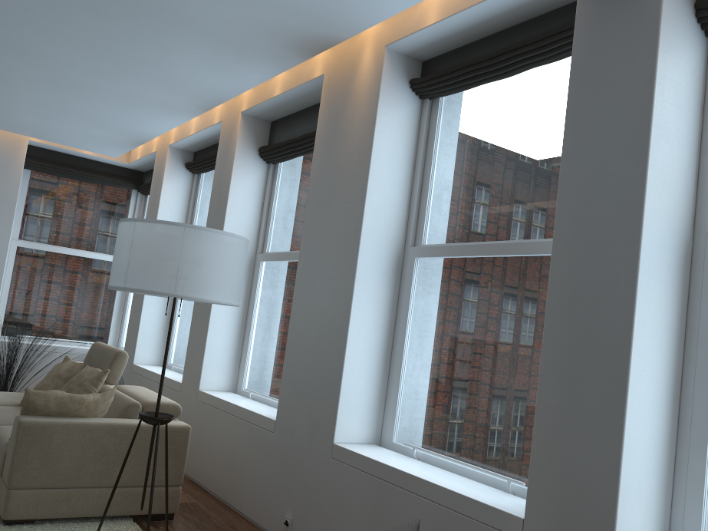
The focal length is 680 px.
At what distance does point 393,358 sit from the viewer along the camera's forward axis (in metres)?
4.01

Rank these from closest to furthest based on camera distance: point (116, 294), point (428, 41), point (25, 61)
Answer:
point (428, 41)
point (25, 61)
point (116, 294)

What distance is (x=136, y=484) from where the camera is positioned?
4096 millimetres

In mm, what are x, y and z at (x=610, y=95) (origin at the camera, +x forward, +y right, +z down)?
(2627, 995, -658)

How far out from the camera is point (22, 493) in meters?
3.75

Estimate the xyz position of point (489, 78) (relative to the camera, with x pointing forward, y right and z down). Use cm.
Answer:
(366, 73, -101)

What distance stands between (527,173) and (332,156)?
1.37m

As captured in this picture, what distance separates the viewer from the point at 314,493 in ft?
12.7

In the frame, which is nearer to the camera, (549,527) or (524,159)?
(549,527)

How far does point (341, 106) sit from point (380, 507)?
2422 millimetres

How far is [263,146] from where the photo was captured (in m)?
5.79

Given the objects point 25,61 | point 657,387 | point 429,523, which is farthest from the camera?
point 25,61

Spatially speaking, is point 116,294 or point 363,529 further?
point 116,294

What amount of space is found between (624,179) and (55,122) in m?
6.05

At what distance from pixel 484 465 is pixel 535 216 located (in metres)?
1.24

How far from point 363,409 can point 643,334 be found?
1.88m

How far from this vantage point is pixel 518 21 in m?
3.50

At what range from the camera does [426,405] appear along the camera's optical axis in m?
3.72

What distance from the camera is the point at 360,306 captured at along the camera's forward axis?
3915mm

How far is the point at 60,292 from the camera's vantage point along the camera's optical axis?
27.5 ft

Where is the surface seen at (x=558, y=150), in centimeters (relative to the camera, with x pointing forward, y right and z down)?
(328, 99, -56)

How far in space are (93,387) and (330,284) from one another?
1919 mm
